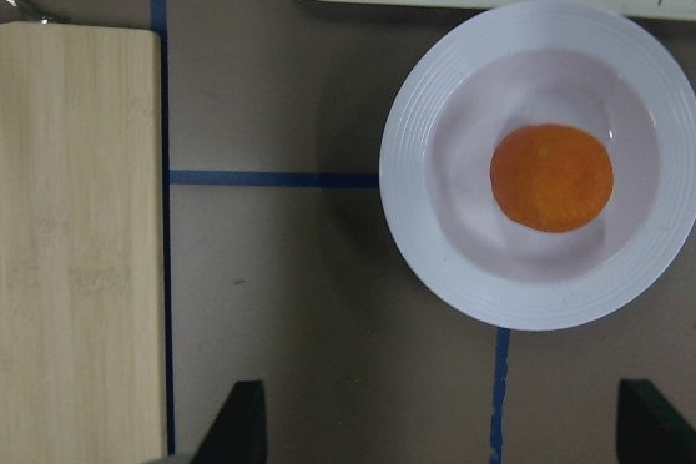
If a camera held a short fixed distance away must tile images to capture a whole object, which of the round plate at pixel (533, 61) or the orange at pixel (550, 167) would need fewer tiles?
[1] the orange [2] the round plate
1
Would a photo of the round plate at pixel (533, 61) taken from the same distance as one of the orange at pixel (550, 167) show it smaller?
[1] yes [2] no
2
